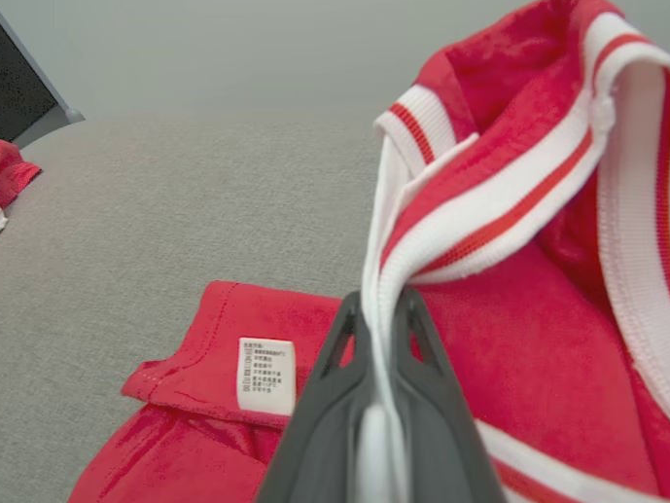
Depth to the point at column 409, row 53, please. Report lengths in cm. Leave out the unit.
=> 65.6
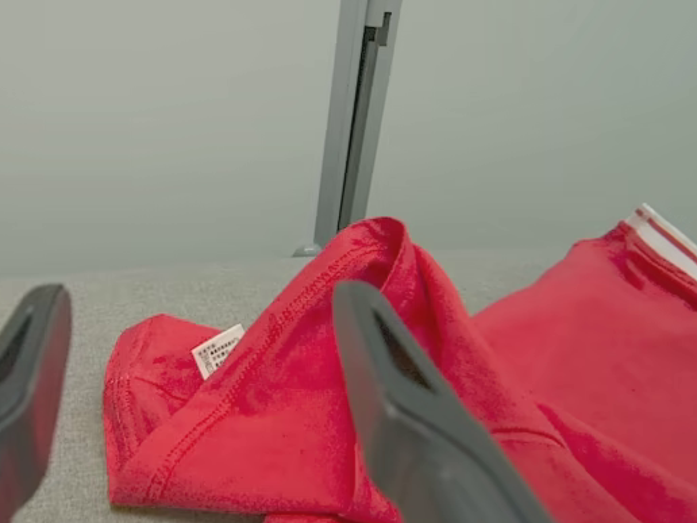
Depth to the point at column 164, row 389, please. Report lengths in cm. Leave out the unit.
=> 28.3
